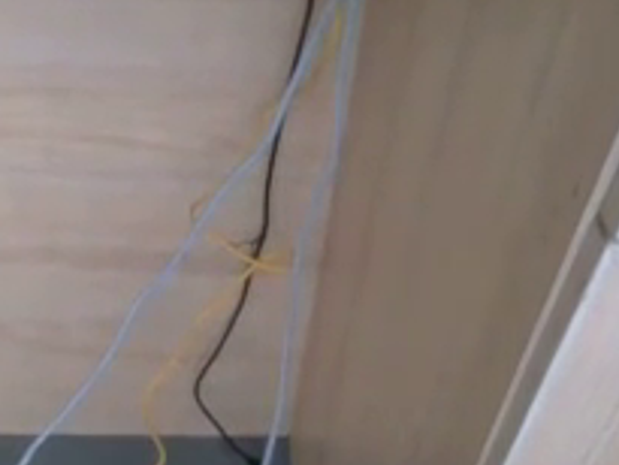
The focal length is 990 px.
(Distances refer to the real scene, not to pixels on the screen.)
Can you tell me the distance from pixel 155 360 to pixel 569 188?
830mm

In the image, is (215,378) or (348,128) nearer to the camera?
(348,128)

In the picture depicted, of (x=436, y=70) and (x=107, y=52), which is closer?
(x=436, y=70)

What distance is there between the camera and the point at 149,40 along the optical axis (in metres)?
0.89

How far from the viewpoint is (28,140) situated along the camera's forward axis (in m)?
0.95

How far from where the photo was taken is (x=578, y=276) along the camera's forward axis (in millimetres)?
397

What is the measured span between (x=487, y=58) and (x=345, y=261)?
1.257 ft

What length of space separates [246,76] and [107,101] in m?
0.13

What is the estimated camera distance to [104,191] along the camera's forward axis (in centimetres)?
100.1

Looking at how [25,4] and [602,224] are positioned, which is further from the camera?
[25,4]

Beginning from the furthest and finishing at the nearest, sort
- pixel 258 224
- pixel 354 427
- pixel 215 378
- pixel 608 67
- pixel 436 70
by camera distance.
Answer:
pixel 215 378
pixel 258 224
pixel 354 427
pixel 436 70
pixel 608 67

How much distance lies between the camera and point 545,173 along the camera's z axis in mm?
437

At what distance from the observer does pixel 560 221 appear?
1.351ft

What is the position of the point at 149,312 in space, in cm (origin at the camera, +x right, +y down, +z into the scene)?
(-17.3, 9.2, 111.2)

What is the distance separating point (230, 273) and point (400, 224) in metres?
0.40

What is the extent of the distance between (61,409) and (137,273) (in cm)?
25.4

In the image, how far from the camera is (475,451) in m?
0.49

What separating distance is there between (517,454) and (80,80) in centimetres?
58.7

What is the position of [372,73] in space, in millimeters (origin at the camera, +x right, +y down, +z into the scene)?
(52, -122, 818)

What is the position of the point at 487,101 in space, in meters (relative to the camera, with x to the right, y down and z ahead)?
(0.093, -0.065, 0.535)

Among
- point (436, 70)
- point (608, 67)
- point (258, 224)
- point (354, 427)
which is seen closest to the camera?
point (608, 67)

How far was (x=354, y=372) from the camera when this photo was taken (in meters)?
0.84

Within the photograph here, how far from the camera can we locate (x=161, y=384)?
3.913 ft
